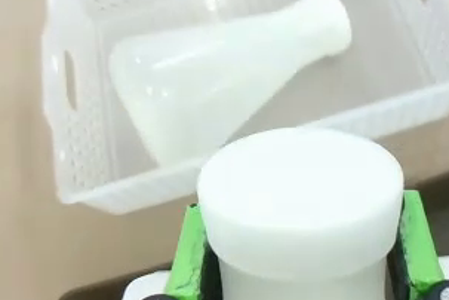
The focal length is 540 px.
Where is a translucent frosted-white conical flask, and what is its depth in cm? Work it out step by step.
Pixel: (224, 89)
Edge pixels: (126, 112), (338, 54)
Apparent size = √((338 - 126)² + (112 - 54)²) = 220 px
True size ≈ 18.6 cm
Depth = focal length · true size / apparent size = 540 · 18.6 / 220 = 45.7 cm
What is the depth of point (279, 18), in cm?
42.7
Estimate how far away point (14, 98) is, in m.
0.544
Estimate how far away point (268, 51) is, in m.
0.430
